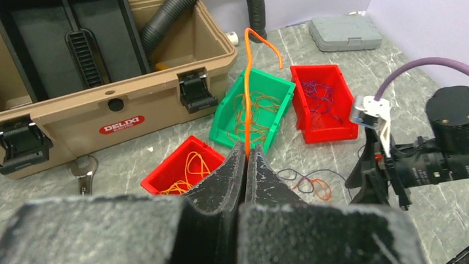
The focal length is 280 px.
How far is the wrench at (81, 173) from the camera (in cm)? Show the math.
Physical size ≈ 3.9 cm
Opposite edges: (71, 172), (92, 176)
Size in the image = √((92 - 71)² + (176 - 172)²) = 21 px
Depth = focal length · physical size / size in the image = 280 · 3.9 / 21 = 52.0 cm
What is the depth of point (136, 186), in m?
0.52
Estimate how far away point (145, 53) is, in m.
0.59
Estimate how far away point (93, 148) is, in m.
0.53
